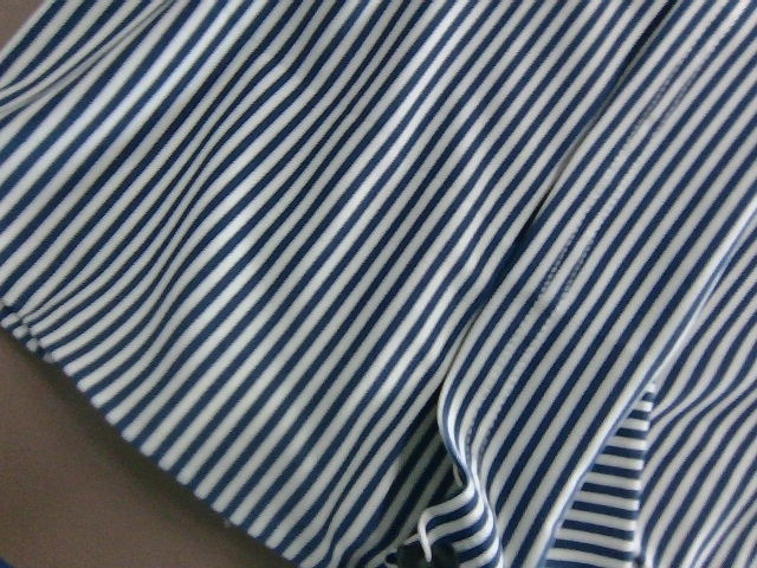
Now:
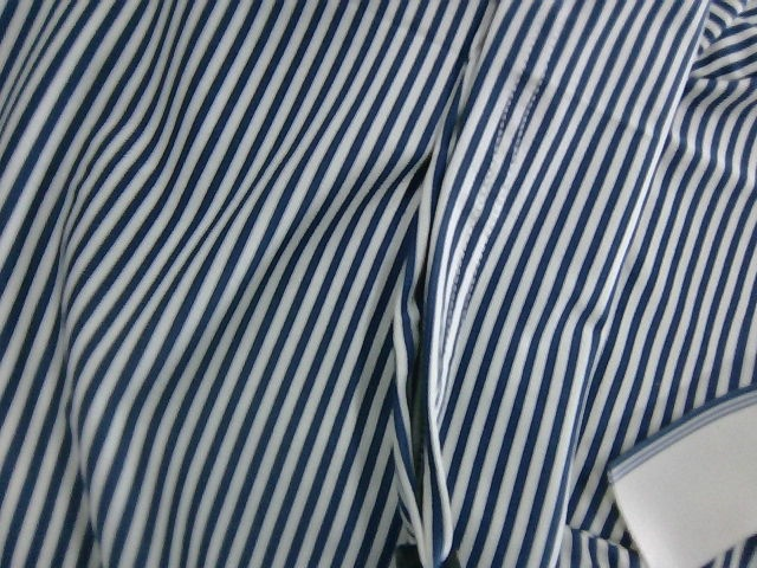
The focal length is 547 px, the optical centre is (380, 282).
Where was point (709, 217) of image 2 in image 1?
out of view
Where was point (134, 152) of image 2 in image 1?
out of view
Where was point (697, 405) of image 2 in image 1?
out of view
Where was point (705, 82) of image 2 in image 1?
out of view
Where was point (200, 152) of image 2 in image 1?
out of view
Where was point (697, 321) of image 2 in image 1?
out of view
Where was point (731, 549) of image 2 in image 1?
out of view
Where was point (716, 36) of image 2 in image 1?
out of view
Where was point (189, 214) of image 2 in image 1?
out of view
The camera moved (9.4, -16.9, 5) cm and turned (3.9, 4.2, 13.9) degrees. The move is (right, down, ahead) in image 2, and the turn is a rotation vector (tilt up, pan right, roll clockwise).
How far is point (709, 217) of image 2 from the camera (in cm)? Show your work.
In image 1: out of view, so can't triangulate
Estimated depth ~ 18.9 cm
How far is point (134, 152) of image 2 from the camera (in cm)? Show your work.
In image 1: out of view, so can't triangulate
Estimated depth ~ 16.7 cm
